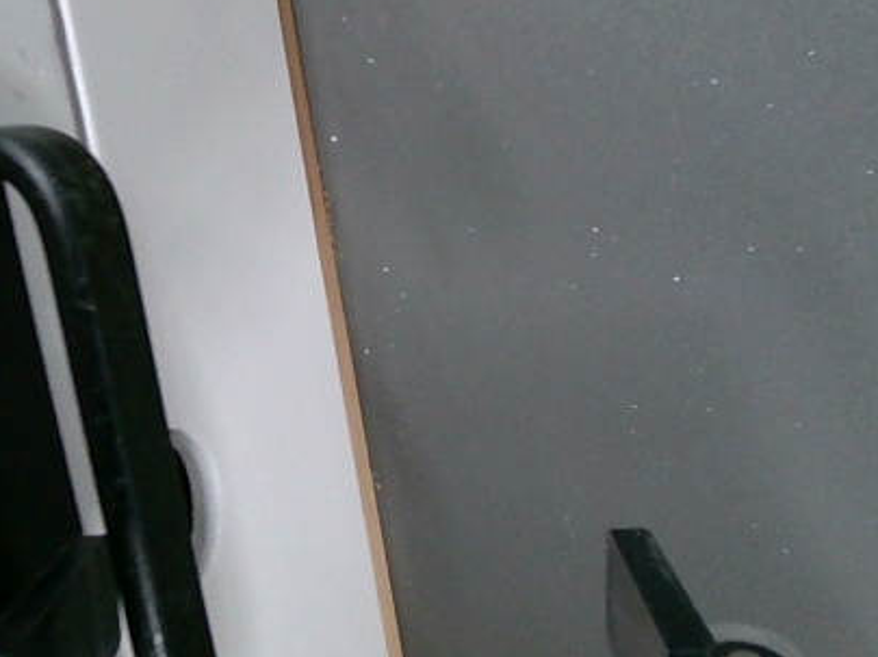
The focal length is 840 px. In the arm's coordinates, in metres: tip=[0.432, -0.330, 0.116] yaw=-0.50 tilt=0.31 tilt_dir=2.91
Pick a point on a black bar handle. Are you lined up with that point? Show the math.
Black bar handle: at (122, 389)
Spot straight below the gripper: (500, 390)
Gap right in the image ≈ -0.024 m
Gap up in the image ≈ 0.050 m
Image right, in the arm's axes = (cos(yaw), sin(yaw)) = (cos(-0.50), sin(-0.50)) = (0.878, -0.479)
Image up, in the arm's axes = (-sin(yaw), cos(yaw)) = (0.479, 0.878)
Move = gap right * image right + gap up * image up = -0.024 * (0.878, -0.479) + 0.050 * (0.479, 0.878) = (0.003, 0.055) m
Goal = tip + move = (0.432, -0.330) + (0.003, 0.055) = (0.435, -0.275) m
Distance to move = sqrt(0.003^2 + 0.055^2) = 0.055 m
Lined up (within 0.02 m)? 0.055 >= 0.02, so no
